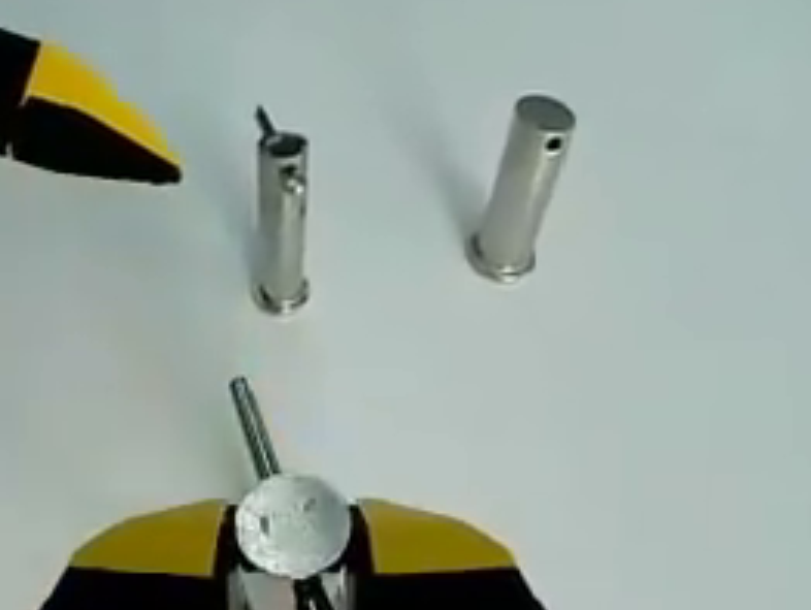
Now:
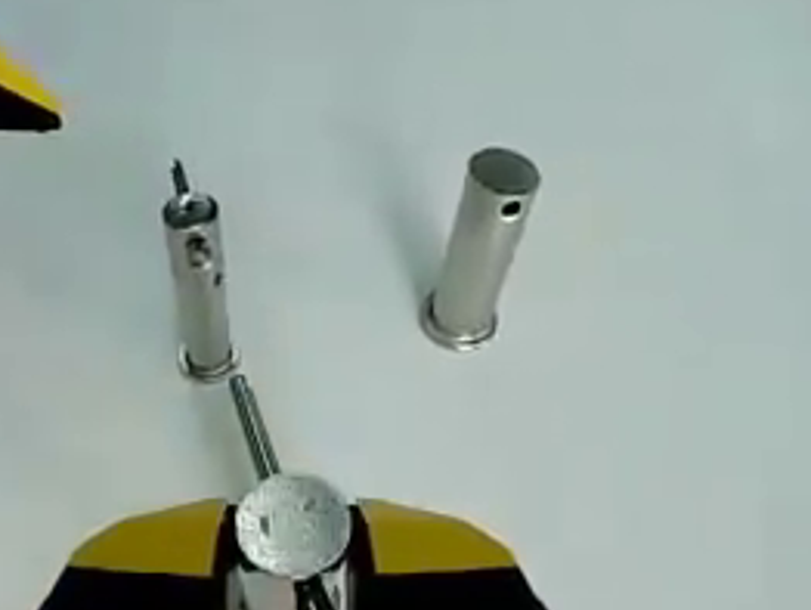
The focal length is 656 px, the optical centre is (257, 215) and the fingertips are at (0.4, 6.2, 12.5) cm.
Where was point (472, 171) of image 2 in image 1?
[518, 113]
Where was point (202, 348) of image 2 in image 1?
[281, 277]
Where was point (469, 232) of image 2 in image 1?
[514, 167]
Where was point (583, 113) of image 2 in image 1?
[596, 81]
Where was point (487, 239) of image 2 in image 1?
[530, 174]
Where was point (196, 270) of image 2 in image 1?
[288, 196]
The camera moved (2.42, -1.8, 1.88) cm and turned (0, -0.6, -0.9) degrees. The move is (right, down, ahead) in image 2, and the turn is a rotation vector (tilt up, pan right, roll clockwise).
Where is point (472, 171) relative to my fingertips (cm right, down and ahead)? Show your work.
In image 1: (518, 113)
Lens distortion: too large to triangulate
Depth by eye ~ 16.3 cm
Right of the camera ~ 5.6 cm
Down from the camera ~ -1.1 cm
Offset = (right, down, depth) - fingertips = (5.6, -1.1, 16.3) - (0.4, 6.2, 12.5) = (5.2, -7.3, 3.8) cm
Between the fingers? no
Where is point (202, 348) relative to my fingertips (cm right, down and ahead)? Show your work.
In image 1: (281, 277)
Lens distortion: small
Without the rotation = (281, 277) rotated by (0, 0.6, 0.9) degrees = (287, 277)
Disparity in x = 287 - 202 = 85 px
Pixels from centre = 287 - 257 = 30 px
Depth = (focal length * move right - pixels from centre * move ahead) / disparity = (656 * 2.42 - 30 * 1.88) / 85 = (1587.52 - 56.4) / 85 = 1531.12 / 85 = 18.0 cm
Right of the camera = (x - centre x) * depth / focal length = (202 - 257) * 18.0 / 656 = -1.5 cm
Down from the camera = (y - centre y) * depth / focal length = (348 - 215) * 18.0 / 656 = 3.6 cm
Offset = (right, down, depth) - fingertips = (-1.5, 3.6, 18.0) - (0.4, 6.2, 12.5) = (-1.9, -2.6, 5.5) cm
Between the fingers? no
